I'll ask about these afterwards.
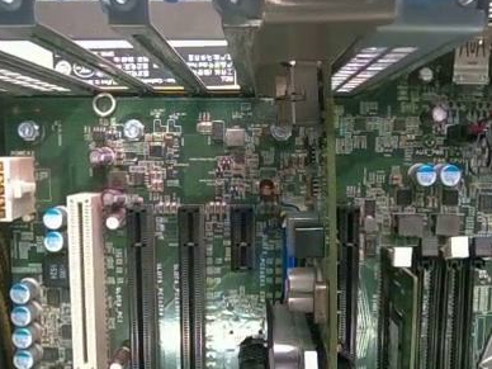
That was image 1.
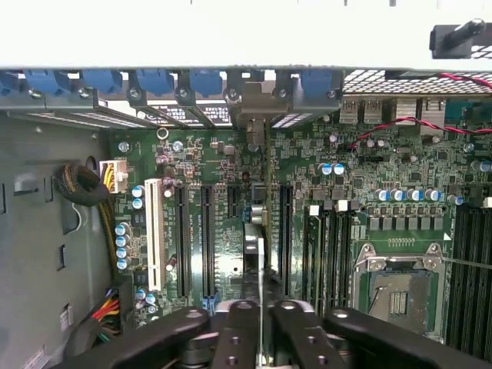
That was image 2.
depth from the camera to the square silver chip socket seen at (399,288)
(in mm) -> 247 millimeters
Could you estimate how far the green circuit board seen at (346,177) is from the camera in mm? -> 238 millimeters
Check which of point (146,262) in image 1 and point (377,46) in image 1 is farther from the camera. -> Point (146,262) in image 1
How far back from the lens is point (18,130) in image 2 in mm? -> 147 millimeters
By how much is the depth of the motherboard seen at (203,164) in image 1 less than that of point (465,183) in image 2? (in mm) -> 40 millimeters
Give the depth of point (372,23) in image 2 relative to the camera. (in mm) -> 83 millimeters
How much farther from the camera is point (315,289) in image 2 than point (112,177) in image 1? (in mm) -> 47 millimeters
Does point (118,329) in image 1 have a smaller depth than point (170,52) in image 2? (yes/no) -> No
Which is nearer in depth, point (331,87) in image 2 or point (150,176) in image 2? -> Point (331,87) in image 2
